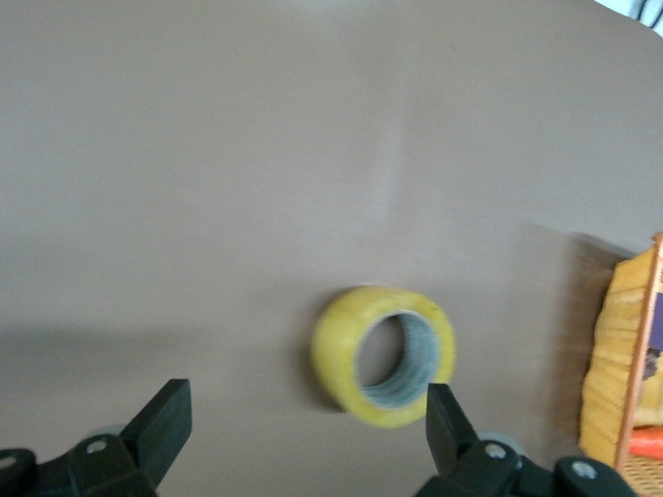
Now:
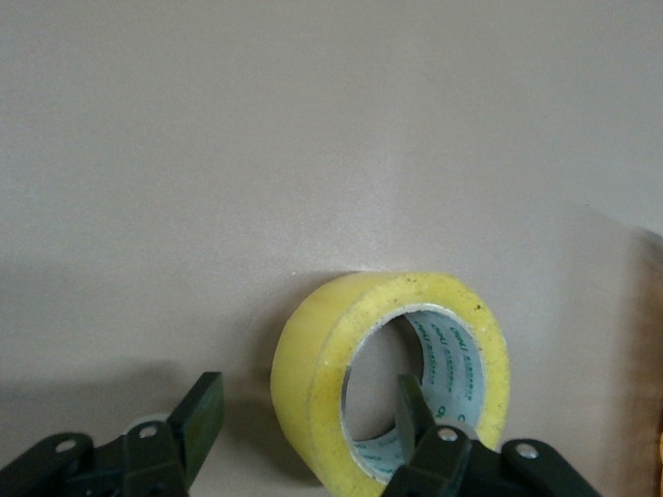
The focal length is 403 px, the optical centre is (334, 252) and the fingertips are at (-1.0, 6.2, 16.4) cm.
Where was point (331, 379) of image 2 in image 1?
[346, 355]
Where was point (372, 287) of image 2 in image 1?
[368, 303]
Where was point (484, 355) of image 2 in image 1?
[438, 336]
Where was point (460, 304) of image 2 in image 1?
[423, 309]
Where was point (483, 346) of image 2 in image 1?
[438, 331]
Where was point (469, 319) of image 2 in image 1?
[429, 316]
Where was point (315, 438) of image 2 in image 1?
[338, 385]
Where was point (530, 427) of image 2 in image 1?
[480, 376]
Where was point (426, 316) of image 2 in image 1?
[403, 315]
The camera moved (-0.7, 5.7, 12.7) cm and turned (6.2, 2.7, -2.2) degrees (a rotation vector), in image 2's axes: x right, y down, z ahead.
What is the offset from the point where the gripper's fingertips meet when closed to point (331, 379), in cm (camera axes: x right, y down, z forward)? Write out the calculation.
In image 1: (346, 355)
Lens distortion: small
Without the rotation = (346, 355) rotated by (-6.2, -2.7, 2.2) degrees = (322, 403)
Disparity in y = 403 - 379 = 24 px
Pixels from centre = 403 - 252 = 151 px
Depth = (focal length × move down - pixels from centre × move ahead) / disparity = (403 × 5.7 - 151 × 12.7) / 24 = (2297.1 - 1917.7) / 24 = 379.4 / 24 = 15.8 cm
Right of the camera = (x - centre x) × depth / focal length = (331 - 334) × 15.8 / 403 = -0.1 cm
Down from the camera = (y - centre y) × depth / focal length = (379 - 252) × 15.8 / 403 = 5.0 cm
Offset = (right, down, depth) - fingertips = (-0.1, 5.0, 15.8) - (-1.0, 6.2, 16.4) = (0.9, -1.2, -0.6) cm
Would the fingertips close on that exact spot? maybe
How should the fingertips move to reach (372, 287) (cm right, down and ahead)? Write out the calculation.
In image 1: (368, 303)
Lens distortion: small
Without the rotation = (368, 303) rotated by (-6.2, -2.7, 2.2) degrees = (347, 349)
Disparity in y = 349 - 287 = 62 px
Pixels from centre = 349 - 252 = 97 px
Depth = (focal length × move down - pixels from centre × move ahead) / disparity = (403 × 5.7 - 97 × 12.7) / 62 = (2297.1 - 1231.9) / 62 = 1065.2 / 62 = 17.2 cm
Right of the camera = (x - centre x) × depth / focal length = (372 - 334) × 17.2 / 403 = 1.6 cm
Down from the camera = (y - centre y) × depth / focal length = (287 - 252) × 17.2 / 403 = 1.5 cm
Offset = (right, down, depth) - fingertips = (1.6, 1.5, 17.2) - (-1.0, 6.2, 16.4) = (2.6, -4.7, 0.8) cm
Would the fingertips close on that exact spot? no
